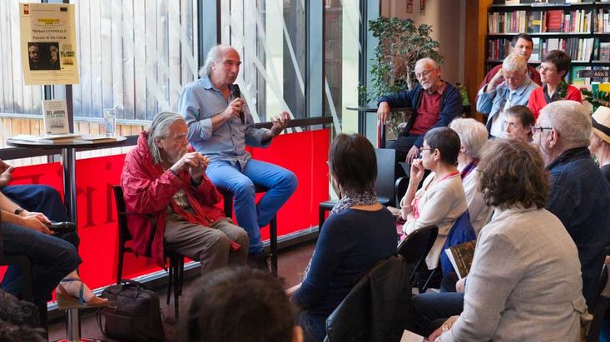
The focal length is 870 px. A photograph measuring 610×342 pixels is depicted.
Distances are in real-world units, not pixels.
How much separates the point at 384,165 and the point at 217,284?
543 centimetres

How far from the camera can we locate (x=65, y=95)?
17.8ft

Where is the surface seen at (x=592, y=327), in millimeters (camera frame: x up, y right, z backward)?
(-504, 928, -2773)

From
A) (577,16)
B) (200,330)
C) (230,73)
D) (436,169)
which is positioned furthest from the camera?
(577,16)

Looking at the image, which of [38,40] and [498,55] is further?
[498,55]

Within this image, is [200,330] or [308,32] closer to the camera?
[200,330]

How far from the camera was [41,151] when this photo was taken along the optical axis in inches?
206

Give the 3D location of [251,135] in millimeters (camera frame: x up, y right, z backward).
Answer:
(259, -386, -6309)

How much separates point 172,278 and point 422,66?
120 inches

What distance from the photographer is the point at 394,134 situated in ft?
27.1

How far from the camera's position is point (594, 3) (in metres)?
10.1

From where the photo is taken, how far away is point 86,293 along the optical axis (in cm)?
445

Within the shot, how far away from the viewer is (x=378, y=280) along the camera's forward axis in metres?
2.99

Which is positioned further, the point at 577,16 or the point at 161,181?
the point at 577,16

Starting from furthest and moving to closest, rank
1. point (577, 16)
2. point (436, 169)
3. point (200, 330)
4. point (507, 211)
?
point (577, 16) → point (436, 169) → point (507, 211) → point (200, 330)

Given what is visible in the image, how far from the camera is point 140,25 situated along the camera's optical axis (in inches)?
245

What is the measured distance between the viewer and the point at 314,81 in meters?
8.20

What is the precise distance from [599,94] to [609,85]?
6.0 inches

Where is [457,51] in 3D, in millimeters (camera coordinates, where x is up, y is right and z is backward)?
(1472, 1872, -10669)

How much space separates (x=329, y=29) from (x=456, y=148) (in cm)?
422

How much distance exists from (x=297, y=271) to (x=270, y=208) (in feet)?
2.32

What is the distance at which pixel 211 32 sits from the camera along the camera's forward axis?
6640mm

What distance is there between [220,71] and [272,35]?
5.88 ft
